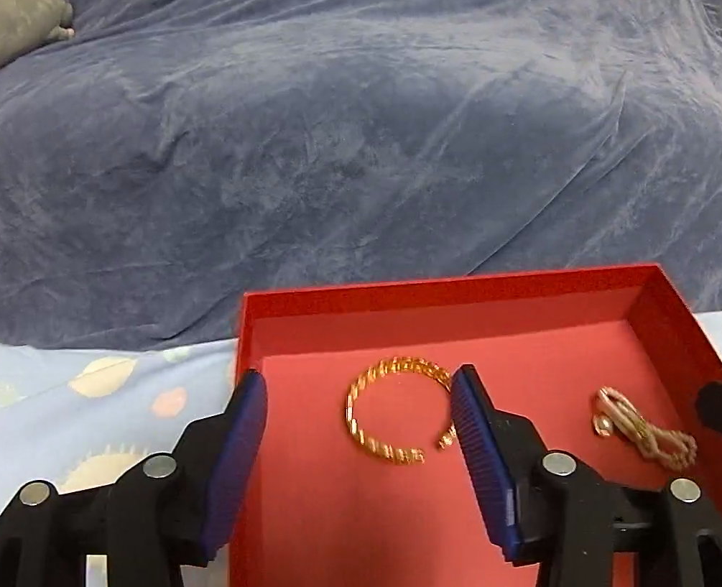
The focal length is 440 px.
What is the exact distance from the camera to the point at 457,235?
0.64 m

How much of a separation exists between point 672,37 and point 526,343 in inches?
41.92

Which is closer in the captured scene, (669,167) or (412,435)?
(412,435)

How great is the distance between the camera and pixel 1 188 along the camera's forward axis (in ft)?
1.77

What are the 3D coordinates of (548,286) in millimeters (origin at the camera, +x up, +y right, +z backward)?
(3, 101, -225)

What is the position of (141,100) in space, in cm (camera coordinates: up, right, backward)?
(26.8, -31.1, -53.3)

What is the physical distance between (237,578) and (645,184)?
2.531 feet

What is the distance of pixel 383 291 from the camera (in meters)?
0.21

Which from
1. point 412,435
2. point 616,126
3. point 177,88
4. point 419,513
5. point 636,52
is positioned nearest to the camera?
point 419,513

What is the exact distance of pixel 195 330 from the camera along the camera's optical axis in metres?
0.71

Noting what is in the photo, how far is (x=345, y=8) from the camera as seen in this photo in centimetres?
73.7

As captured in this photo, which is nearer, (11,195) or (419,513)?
(419,513)

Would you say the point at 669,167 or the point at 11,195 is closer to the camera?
the point at 11,195

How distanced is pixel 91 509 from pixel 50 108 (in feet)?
2.26

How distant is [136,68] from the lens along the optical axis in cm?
56.7

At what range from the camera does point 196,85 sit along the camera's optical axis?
1.778ft

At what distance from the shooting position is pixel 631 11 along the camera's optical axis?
776 mm

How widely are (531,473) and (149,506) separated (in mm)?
71

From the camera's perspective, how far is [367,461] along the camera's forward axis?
0.648 feet

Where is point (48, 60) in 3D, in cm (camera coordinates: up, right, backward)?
(43.1, -59.6, -60.4)

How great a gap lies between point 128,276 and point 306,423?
58.2cm

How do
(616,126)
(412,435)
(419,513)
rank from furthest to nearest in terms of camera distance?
(616,126), (412,435), (419,513)

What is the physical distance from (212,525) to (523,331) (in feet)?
0.71
